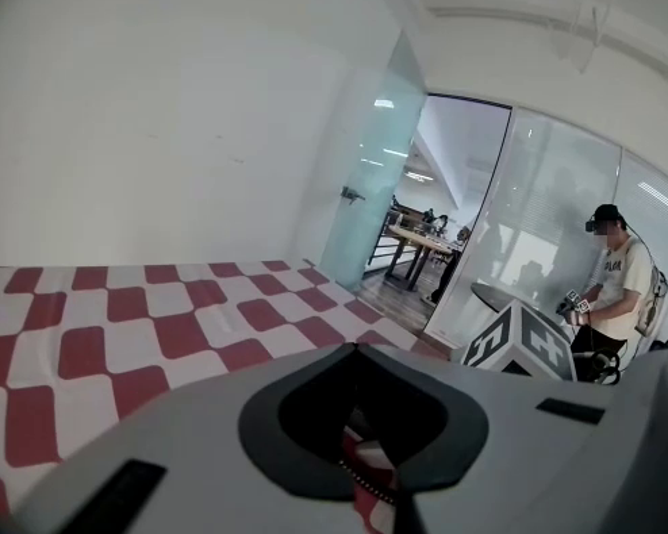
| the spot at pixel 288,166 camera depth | 105.2 cm |
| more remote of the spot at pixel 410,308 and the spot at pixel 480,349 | The spot at pixel 410,308 |
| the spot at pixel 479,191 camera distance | 187.3 cm |
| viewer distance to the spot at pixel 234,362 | 25.4 cm |
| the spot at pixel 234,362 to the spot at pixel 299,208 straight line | 111.5 cm |
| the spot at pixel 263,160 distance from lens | 93.0 cm |
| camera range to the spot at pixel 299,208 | 125.0 cm |
